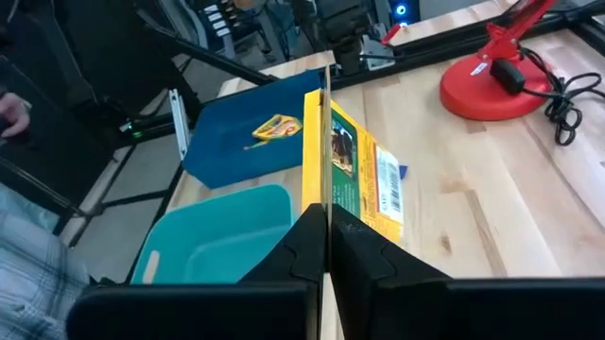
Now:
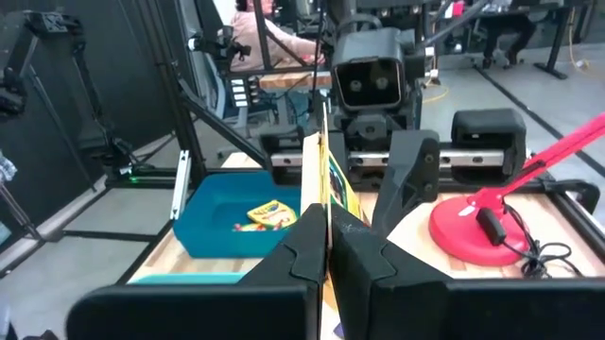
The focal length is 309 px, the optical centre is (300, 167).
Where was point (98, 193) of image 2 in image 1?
[120, 162]
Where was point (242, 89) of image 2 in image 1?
[219, 15]
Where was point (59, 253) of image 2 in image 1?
[105, 223]
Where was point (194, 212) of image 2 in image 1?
[200, 147]
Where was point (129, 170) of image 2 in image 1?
[128, 126]
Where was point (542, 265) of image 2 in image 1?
[567, 102]
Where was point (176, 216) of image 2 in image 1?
[184, 156]
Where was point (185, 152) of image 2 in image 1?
[174, 91]
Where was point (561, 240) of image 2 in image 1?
[588, 70]
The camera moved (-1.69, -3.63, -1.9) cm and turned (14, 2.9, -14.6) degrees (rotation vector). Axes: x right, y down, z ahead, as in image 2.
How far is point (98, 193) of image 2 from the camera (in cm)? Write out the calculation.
In image 1: (120, 162)
Lens distortion: small
Corrected for the turn = (120, 162) rotated by (-14, -2.9, 14.6) degrees = (95, 189)
Parallax in y = 189 - 193 = -4 px, too small to triangulate
Estimated depth ≈ 254.4 cm
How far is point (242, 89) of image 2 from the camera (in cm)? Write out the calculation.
In image 1: (219, 15)
Lens distortion: small
Corrected for the turn = (219, 15) rotated by (-14, -2.9, 14.6) degrees = (239, 83)
Parallax in y = 83 - 89 = -6 px, too small to triangulate
Estimated depth ≈ 180.6 cm
